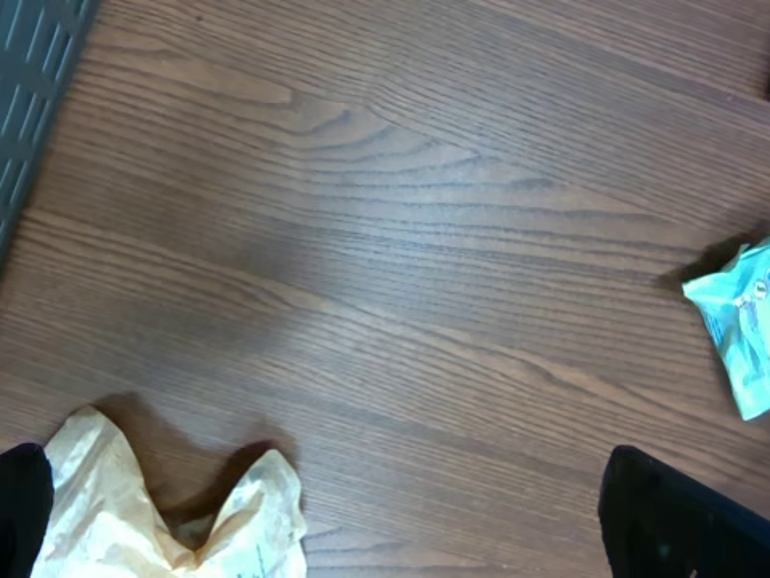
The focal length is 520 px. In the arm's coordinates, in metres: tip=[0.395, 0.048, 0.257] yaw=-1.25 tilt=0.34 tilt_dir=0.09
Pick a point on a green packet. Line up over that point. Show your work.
Green packet: at (756, 299)
Going straight down, the gripper lands at: (289, 292)
Error right in the image ≈ 0.311 m
Error up in the image ≈ -0.001 m
Image right, in the arm's axes = (cos(yaw), sin(yaw)) = (cos(-1.25), sin(-1.25)) = (0.315, -0.949)
Image up, in the arm's axes = (-sin(yaw), cos(yaw)) = (0.949, 0.315)
Move = error right × image right + error up × image up = 0.311 × (0.315, -0.949) + (-0.001) × (0.949, 0.315) = (0.097, -0.295) m
Goal = tip + move = (0.395, 0.048) + (0.097, -0.295) = (0.492, -0.247) m
Distance to move = √(0.097² + (-0.295)²) = 0.311 m
Lined up before the move (within 0.02 m)? 0.311 ≥ 0.02, so no
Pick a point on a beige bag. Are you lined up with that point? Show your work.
Beige bag: at (108, 537)
Going straight down, the gripper lands at: (289, 292)
Error right in the image ≈ -0.110 m
Error up in the image ≈ -0.141 m
Image right, in the arm's axes = (cos(yaw), sin(yaw)) = (cos(-1.25), sin(-1.25)) = (0.315, -0.949)
Image up, in the arm's axes = (-sin(yaw), cos(yaw)) = (0.949, 0.315)
Move = error right × image right + error up × image up = -0.110 × (0.315, -0.949) + (-0.141) × (0.949, 0.315) = (-0.168, 0.060) m
Goal = tip + move = (0.395, 0.048) + (-0.168, 0.060) = (0.227, 0.108) m
Distance to move = √((-0.168)² + 0.060²) = 0.178 m
Lined up (within 0.02 m)? 0.178 ≥ 0.02, so no
